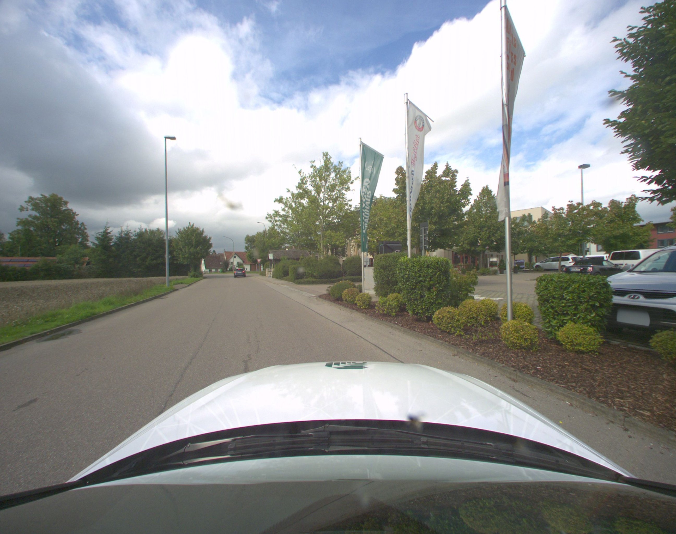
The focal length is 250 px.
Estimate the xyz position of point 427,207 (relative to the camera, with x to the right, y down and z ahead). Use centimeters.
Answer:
(440, -295, 1311)

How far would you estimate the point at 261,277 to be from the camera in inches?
1449

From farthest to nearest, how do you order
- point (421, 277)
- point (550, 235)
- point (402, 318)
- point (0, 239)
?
point (0, 239), point (550, 235), point (402, 318), point (421, 277)

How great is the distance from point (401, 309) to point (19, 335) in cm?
995

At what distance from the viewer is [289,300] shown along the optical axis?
11.9 metres

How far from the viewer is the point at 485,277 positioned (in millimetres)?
22526

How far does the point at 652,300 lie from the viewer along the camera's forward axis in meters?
3.97

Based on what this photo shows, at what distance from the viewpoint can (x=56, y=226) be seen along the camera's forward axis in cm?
6589

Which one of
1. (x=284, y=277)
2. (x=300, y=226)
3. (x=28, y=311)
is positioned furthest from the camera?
(x=300, y=226)

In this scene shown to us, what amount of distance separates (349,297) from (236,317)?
3.87 meters

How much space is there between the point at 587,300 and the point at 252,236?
2531 inches

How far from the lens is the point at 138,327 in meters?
7.21

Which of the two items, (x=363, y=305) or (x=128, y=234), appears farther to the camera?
(x=128, y=234)

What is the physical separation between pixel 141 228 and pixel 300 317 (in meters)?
49.6

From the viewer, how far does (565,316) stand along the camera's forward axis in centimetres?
408

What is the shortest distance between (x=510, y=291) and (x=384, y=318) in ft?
9.94

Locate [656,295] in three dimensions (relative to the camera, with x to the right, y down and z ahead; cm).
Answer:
(489, 46, 394)

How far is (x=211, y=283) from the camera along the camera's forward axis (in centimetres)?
2877

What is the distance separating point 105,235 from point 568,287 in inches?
2194

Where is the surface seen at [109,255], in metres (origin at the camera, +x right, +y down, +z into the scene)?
(-37.26, -1.50, 40.33)

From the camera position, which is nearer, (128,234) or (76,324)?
(76,324)

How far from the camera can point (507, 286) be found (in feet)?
16.0

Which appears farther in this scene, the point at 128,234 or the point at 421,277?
the point at 128,234
